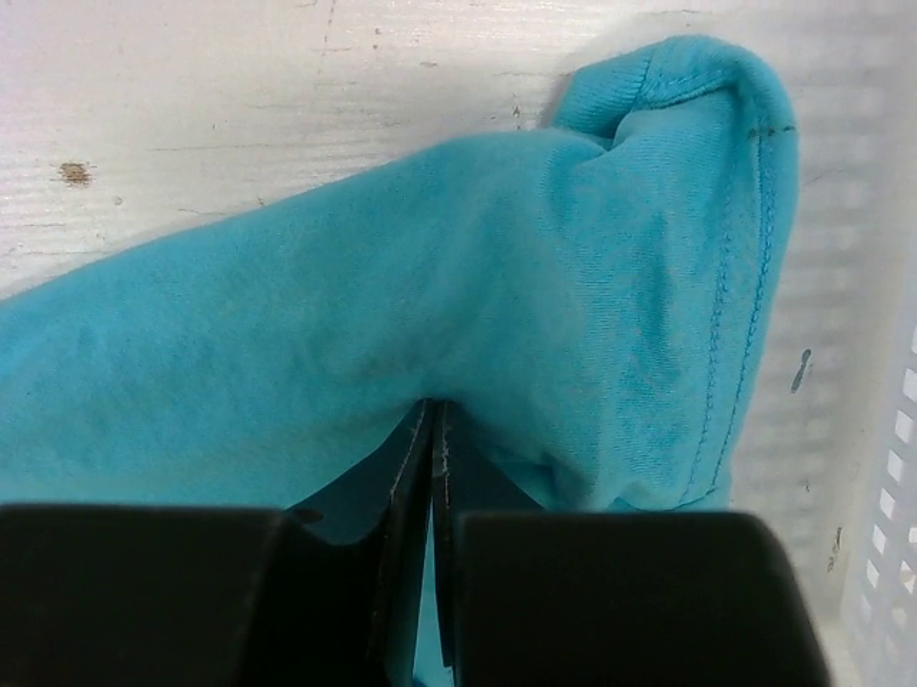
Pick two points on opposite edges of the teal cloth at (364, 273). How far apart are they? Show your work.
Actual size: about 16.0 cm
Opposite edges: (72, 273), (778, 273)
Size in pixels = 778 - 72 = 706 px
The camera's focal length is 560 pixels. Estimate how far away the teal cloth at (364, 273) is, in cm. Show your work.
Distance from the camera = focal length * actual size / size in pixels = 560 * 16.0 / 706 = 12.7 cm
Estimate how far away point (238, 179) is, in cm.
13.2
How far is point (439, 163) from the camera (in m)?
0.12
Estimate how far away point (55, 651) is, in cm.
2.9
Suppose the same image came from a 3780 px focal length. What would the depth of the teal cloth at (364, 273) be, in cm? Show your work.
Distance from the camera = focal length * actual size / size in pixels = 3780 * 16.0 / 706 = 85.7 cm
